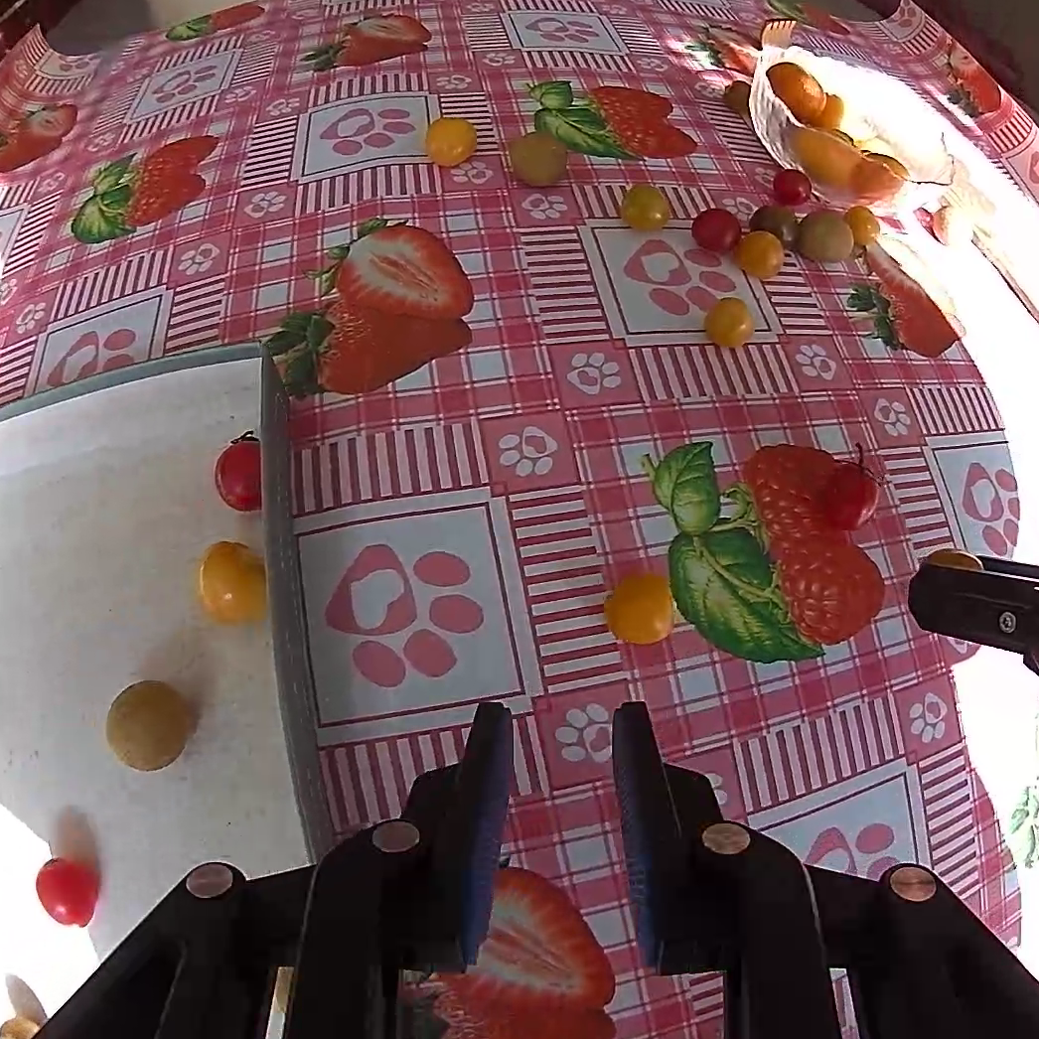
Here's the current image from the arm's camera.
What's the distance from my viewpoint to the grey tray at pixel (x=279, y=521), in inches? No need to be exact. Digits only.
6
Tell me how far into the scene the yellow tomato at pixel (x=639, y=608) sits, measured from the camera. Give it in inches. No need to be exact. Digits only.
7
